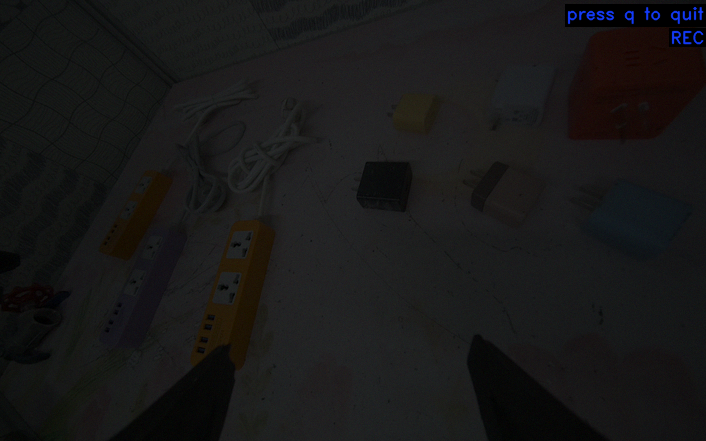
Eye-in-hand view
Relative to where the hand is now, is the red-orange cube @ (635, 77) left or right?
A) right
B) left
A) right
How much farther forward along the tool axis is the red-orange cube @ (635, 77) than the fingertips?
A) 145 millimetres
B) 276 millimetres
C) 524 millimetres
A) 145 millimetres
